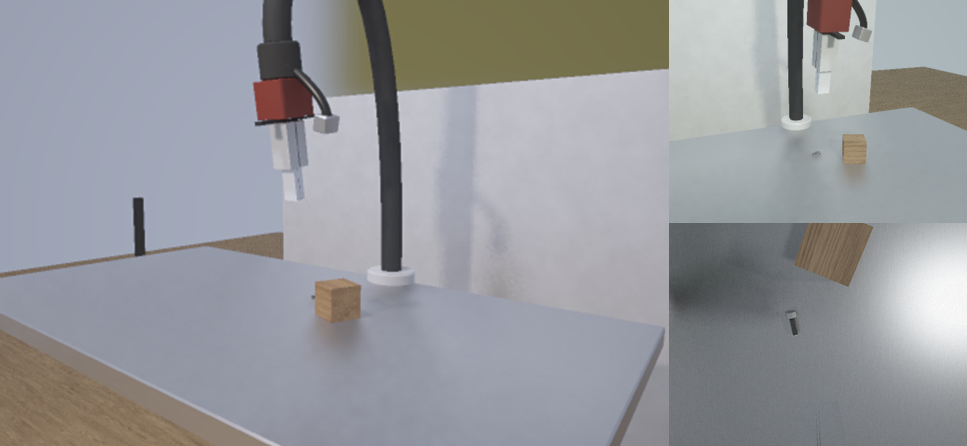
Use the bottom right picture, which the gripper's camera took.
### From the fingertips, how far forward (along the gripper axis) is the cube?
115mm.

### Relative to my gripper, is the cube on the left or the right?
Right.

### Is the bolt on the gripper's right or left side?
Left.

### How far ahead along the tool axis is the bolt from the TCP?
165mm.

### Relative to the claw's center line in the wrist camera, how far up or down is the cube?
Up: 80mm.

